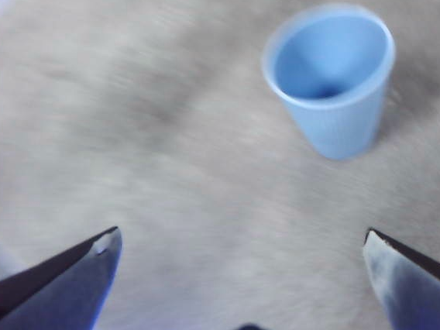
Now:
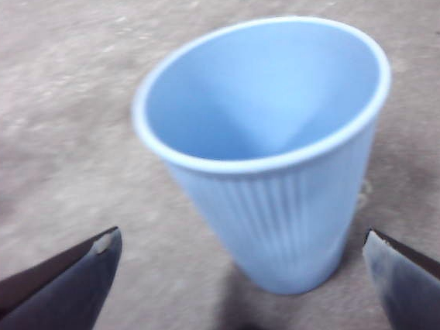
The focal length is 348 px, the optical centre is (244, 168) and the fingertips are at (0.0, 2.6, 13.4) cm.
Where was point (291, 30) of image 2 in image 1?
[341, 22]
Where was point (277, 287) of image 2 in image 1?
[332, 156]
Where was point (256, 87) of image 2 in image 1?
[322, 50]
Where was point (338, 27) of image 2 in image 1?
[365, 17]
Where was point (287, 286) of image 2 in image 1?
[337, 155]
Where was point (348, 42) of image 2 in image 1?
[370, 27]
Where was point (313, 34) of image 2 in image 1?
[352, 24]
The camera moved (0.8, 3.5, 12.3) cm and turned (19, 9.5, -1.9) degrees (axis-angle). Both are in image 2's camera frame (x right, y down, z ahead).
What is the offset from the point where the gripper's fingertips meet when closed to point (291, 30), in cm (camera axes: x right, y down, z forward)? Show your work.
Match in image 1: (341, 22)
Lens distortion: small
With the camera's turn undone = (341, 22) rotated by (-19, -9.5, 1.9) degrees = (278, 150)
Disparity in y = 150 - 30 = 120 px
Pixels from centre = 150 - 168 = -18 px
Depth = (focal length × move down - pixels from centre × move ahead) / disparity = (348 × 3.5 - (-18) × 12.3) / 120 = (1218 - (-221.4)) / 120 = 1439.4 / 120 = 12.0 cm
Right of the camera = (x - centre x) × depth / focal length = (291 - 244) × 12.0 / 348 = 1.6 cm
Down from the camera = (y - centre y) × depth / focal length = (30 - 168) × 12.0 / 348 = -4.8 cm
From the fingertips = (right, down, depth) - fingertips = (1.6, -4.8, 12.0) - (0.0, 2.6, 13.4) = (1.6, -7.4, -1.4) cm
Between the fingers? no
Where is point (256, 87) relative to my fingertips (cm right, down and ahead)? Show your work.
Match in image 1: (322, 50)
Lens distortion: small
With the camera's turn undone = (322, 50) rotated by (-19, -9.5, 1.9) degrees = (262, 173)
Disparity in y = 173 - 87 = 86 px
Pixels from centre = 173 - 168 = 5 px
Depth = (focal length × move down - pixels from centre × move ahead) / disparity = (348 × 3.5 - 5 × 12.3) / 86 = (1218 - 61.5) / 86 = 1156.5 / 86 = 13.4 cm
Right of the camera = (x - centre x) × depth / focal length = (256 - 244) × 13.4 / 348 = 0.5 cm
Down from the camera = (y - centre y) × depth / focal length = (87 - 168) × 13.4 / 348 = -3.1 cm
From the fingertips = (right, down, depth) - fingertips = (0.5, -3.1, 13.4) - (0.0, 2.6, 13.4) = (0.5, -5.7, 0.0) cm
Between the fingers? no
